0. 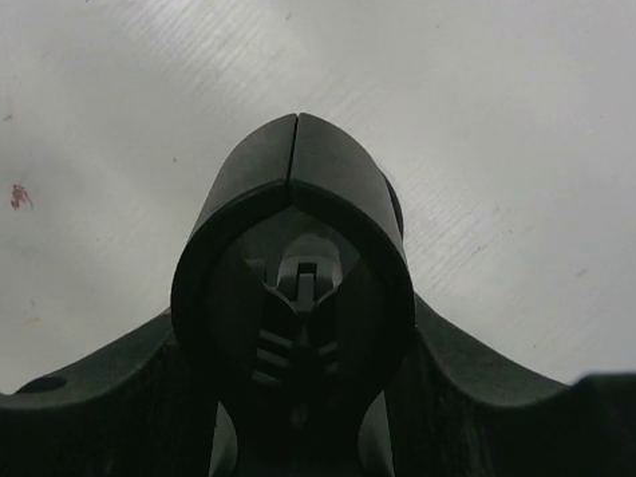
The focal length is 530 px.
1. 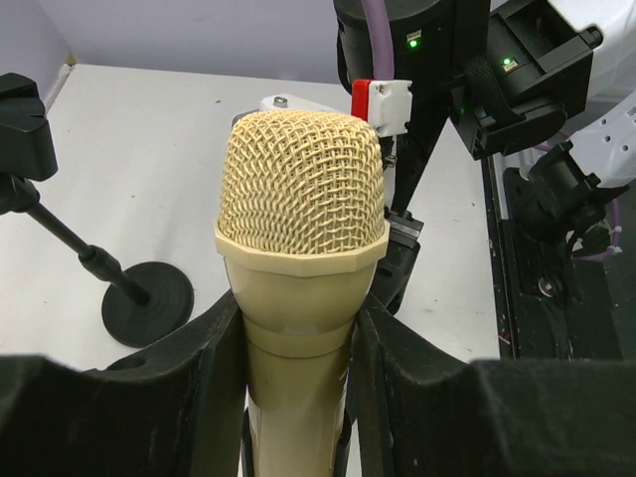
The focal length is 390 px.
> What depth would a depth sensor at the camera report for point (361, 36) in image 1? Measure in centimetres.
17.3
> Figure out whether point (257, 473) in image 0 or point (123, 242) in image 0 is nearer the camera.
point (257, 473) in image 0
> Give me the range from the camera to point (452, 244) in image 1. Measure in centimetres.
53.3
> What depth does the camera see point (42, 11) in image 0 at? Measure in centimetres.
31.7
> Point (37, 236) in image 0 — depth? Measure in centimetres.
34.0
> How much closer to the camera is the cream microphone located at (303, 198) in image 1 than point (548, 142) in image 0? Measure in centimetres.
23.7
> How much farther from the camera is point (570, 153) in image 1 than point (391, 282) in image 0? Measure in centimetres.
30.8
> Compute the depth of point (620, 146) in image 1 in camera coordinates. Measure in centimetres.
36.8
